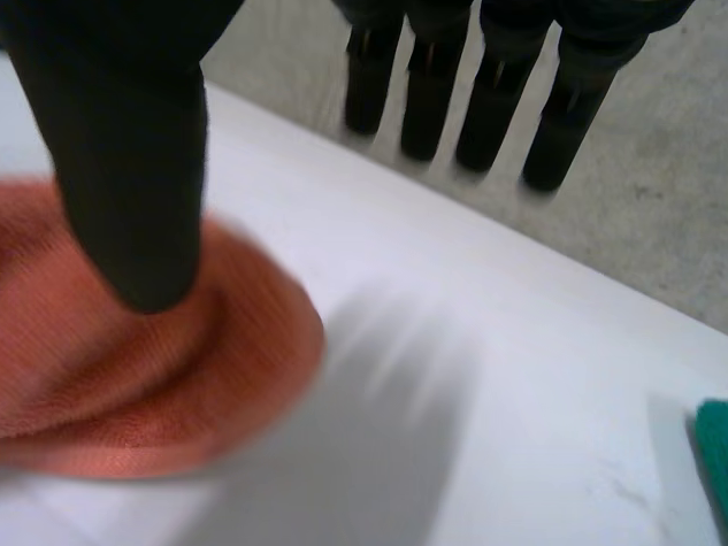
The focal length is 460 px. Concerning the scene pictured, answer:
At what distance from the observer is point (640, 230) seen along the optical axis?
535 mm

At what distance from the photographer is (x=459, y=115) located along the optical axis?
1.876 ft

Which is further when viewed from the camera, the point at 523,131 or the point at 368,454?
the point at 523,131

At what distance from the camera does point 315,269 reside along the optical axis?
367mm

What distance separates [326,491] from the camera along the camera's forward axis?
0.172 m

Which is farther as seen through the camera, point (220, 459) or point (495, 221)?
point (495, 221)

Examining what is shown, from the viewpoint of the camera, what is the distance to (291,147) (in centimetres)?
54.4

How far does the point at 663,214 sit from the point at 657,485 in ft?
1.251

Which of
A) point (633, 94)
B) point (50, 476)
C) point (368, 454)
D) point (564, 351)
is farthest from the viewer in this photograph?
point (633, 94)

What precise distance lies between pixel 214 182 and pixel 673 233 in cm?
51.0

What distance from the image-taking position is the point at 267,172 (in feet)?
1.536

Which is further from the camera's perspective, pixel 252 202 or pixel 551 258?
pixel 551 258

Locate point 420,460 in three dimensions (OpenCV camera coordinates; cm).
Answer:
(2.5, 8.4, 20.2)

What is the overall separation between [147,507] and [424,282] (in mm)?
279

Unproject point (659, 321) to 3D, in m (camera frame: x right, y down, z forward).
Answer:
(0.319, 0.052, 0.488)

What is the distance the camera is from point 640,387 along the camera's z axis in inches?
13.13

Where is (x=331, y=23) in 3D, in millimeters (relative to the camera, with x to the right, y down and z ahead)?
(-43, -329, 590)

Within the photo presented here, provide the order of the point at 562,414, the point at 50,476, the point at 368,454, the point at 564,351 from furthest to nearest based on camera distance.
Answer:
the point at 564,351 > the point at 562,414 > the point at 368,454 > the point at 50,476

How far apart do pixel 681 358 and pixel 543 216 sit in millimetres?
226

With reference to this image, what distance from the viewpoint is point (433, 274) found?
0.405 meters

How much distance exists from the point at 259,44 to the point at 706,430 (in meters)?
0.663

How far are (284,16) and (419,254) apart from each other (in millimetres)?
411

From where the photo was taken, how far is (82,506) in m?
0.138
